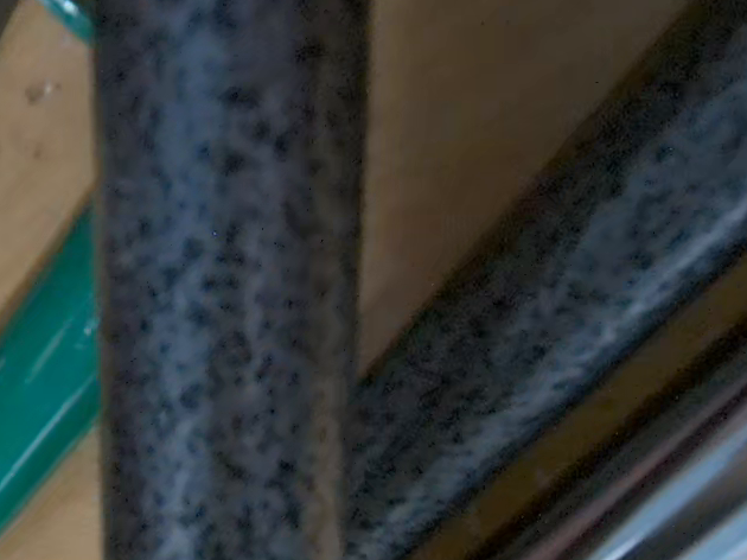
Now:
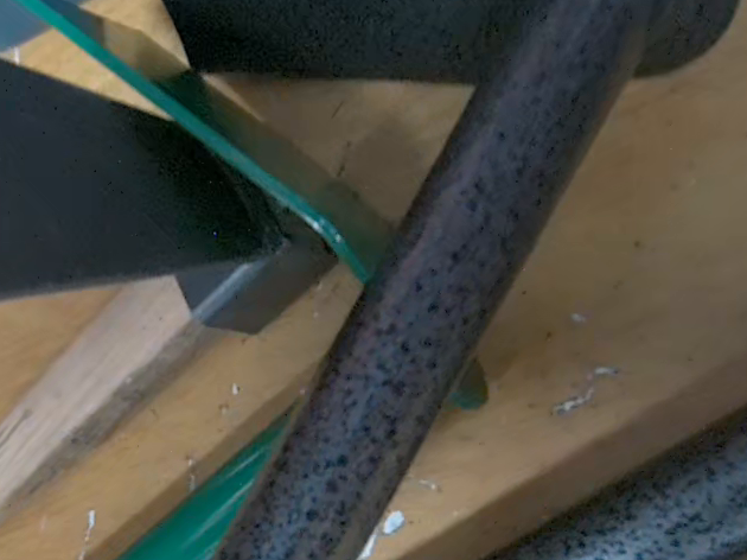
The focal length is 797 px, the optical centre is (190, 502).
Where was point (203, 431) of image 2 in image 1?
out of view
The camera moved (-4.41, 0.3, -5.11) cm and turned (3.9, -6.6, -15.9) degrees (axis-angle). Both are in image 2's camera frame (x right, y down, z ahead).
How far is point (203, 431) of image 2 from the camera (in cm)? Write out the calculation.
Same point in image 1: out of view, so can't triangulate
Depth by eye ≈ 23.6 cm
